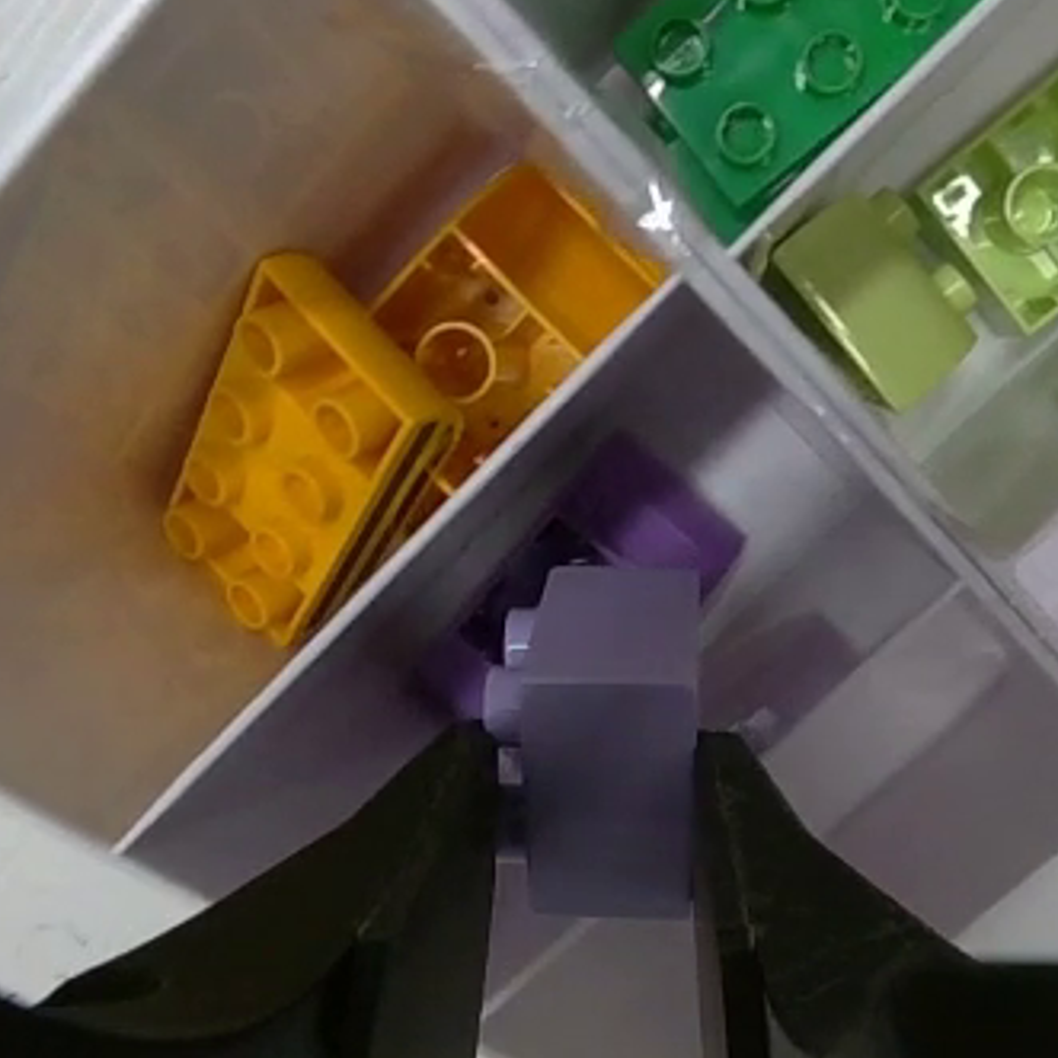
Which way in the image would the purple lego at x=605, y=679 need to slide to cover the orange lego at x=321, y=445, right or left?
Left.
Reading the photo as a north-up map, which of the orange lego at x=321, y=445 or the purple lego at x=605, y=679 would you reach first when walking in from its northern edge?
The orange lego.
If the image were rotated 90 degrees clockwise, would the orange lego at x=321, y=445 be below or above the purple lego at x=605, y=679?
Above.
